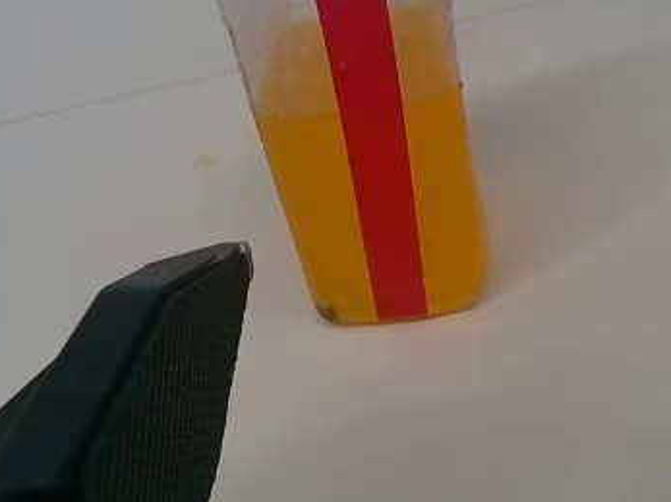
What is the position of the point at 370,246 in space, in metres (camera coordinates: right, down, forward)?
(0.008, -0.001, 0.174)

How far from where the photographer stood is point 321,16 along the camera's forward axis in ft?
0.47

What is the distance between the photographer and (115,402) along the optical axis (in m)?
0.07

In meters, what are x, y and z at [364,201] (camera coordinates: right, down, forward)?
(0.007, -0.011, 0.167)

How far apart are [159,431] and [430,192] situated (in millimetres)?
102

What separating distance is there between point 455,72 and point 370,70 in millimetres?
17

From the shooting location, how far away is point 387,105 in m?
0.15

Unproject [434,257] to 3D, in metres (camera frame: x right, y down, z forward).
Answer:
(0.023, 0.001, 0.176)

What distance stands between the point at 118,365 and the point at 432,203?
106mm

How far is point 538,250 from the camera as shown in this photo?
0.634 ft

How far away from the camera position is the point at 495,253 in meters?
0.20

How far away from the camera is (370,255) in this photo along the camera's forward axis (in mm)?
176

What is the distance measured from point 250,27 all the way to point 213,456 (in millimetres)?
88

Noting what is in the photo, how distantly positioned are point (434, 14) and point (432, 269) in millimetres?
60

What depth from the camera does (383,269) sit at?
0.584 ft

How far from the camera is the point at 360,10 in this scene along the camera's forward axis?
14.2 cm

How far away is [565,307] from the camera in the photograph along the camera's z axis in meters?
0.18
